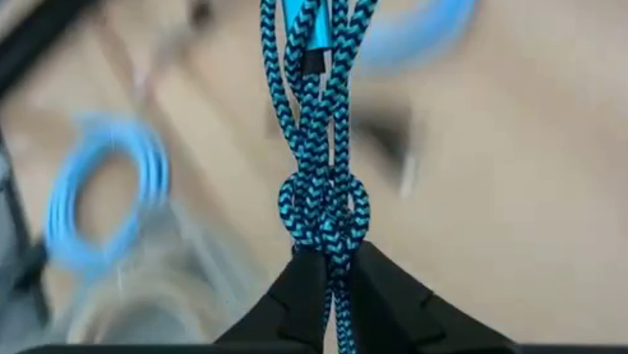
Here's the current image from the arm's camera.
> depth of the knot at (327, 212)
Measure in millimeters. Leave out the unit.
104
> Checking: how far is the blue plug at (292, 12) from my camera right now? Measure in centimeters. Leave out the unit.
10.4
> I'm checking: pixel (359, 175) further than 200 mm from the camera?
Yep.
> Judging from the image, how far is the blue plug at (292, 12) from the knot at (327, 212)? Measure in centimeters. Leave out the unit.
5.1
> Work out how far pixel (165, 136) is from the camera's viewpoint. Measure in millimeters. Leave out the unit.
367
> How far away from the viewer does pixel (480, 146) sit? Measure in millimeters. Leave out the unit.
266
